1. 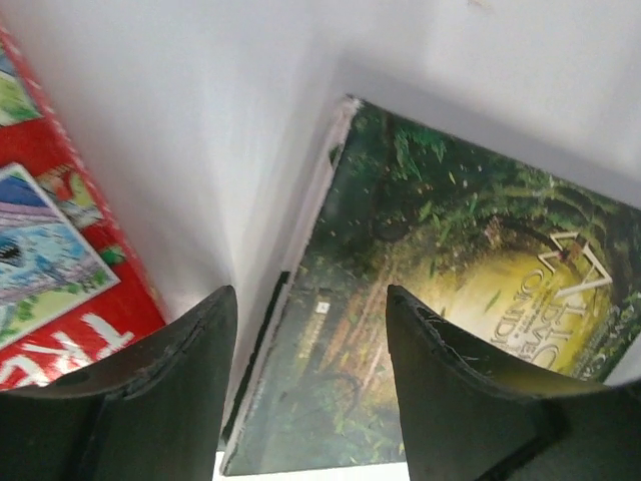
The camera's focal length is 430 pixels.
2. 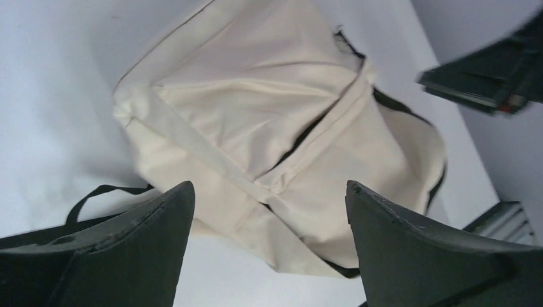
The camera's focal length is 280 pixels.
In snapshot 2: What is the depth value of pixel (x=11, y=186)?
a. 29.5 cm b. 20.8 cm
a
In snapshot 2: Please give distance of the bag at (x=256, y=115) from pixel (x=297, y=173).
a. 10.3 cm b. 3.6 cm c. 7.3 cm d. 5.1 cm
c
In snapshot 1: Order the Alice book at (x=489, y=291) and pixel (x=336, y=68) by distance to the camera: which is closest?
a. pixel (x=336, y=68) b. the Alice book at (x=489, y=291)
a
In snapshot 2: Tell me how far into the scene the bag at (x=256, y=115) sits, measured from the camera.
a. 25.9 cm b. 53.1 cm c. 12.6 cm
a
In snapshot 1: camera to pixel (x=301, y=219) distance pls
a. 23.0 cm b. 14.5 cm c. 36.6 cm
b
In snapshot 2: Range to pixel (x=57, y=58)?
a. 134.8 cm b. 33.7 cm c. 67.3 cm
b
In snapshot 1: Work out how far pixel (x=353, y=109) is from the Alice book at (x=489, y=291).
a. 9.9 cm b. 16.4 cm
a
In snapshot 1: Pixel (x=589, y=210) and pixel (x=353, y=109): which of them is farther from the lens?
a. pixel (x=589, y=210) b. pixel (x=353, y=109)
a
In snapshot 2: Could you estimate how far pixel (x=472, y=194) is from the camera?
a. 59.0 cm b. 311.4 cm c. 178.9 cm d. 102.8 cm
a
